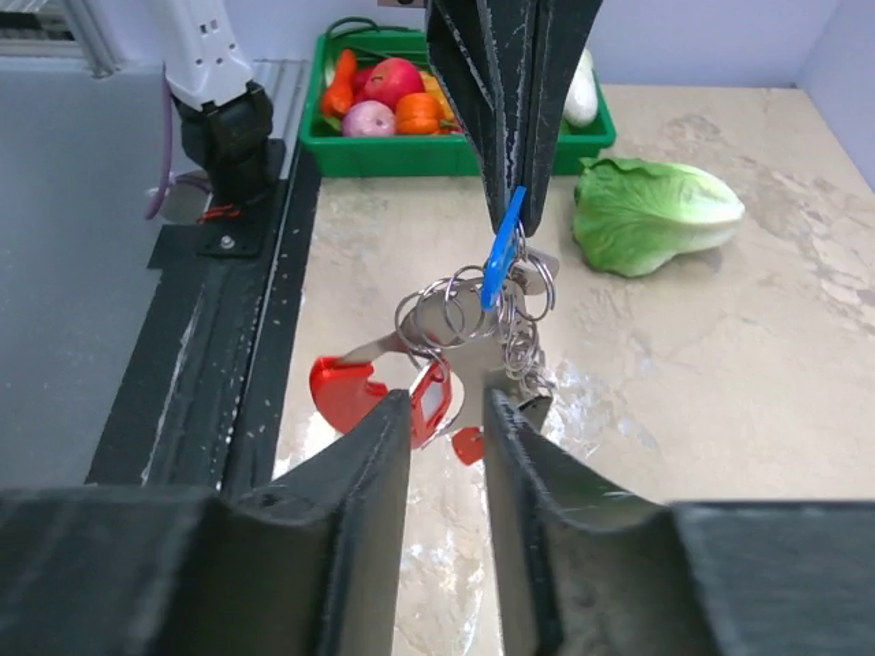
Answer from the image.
Question: Would an on-camera flash light the green lettuce leaf less strongly than the thin blue tag at (502, 253)?
Answer: Yes.

Question: If a lamp at the camera lit two equally pale objects, which would get less light, the green lettuce leaf or the thin blue tag at (502, 253)?
Answer: The green lettuce leaf.

Question: When the thin blue tag at (502, 253) and the green lettuce leaf are slid together sideways, which edge of the thin blue tag at (502, 253) makes contact, left or right?
Answer: Right.

Question: Suppose the frame were flipped horizontally; would the green lettuce leaf then be leftward of the thin blue tag at (502, 253)?
Answer: Yes.

